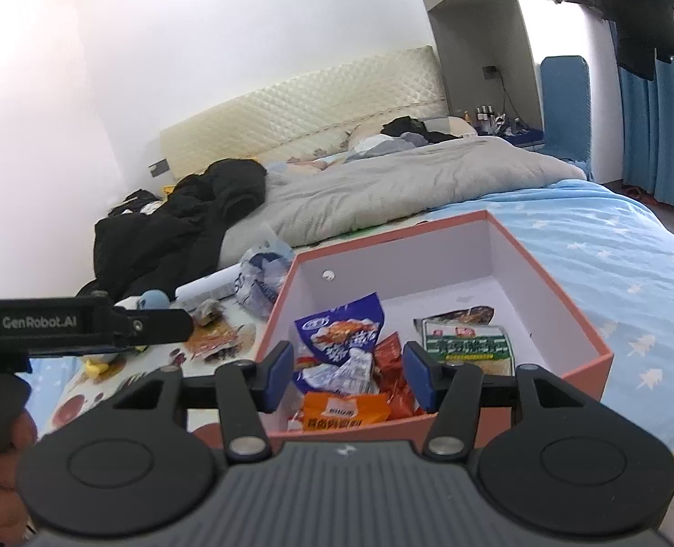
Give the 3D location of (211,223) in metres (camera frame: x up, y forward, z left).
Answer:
(0.139, 0.885, 0.350)

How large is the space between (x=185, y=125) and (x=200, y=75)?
34.8cm

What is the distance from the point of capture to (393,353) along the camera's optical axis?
37.2 centimetres

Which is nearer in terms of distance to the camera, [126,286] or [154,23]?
[126,286]

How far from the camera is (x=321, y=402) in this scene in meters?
0.318

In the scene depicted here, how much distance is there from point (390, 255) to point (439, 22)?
6.263ft

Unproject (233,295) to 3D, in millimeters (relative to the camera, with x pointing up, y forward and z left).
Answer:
(-48, 723, 230)

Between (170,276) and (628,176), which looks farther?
(628,176)

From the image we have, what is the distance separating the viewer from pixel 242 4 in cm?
156.3

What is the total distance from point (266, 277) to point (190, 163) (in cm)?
176.3

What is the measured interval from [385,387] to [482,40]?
2.181m

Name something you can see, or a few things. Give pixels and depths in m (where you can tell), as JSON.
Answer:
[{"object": "green-labelled packet", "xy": [467, 346], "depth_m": 0.328}, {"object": "blue packet", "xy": [342, 335], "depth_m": 0.393}, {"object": "orange box", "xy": [588, 357]}, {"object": "red-orange snack packet", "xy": [212, 339], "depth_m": 0.583}, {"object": "orange packet", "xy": [342, 412], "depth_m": 0.298}]

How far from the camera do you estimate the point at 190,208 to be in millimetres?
920

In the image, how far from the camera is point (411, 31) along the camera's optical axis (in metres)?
1.660

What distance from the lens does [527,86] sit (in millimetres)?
1459

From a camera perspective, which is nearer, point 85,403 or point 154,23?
point 85,403

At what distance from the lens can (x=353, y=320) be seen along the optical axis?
42.2 centimetres

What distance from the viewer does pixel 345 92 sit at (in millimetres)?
1797
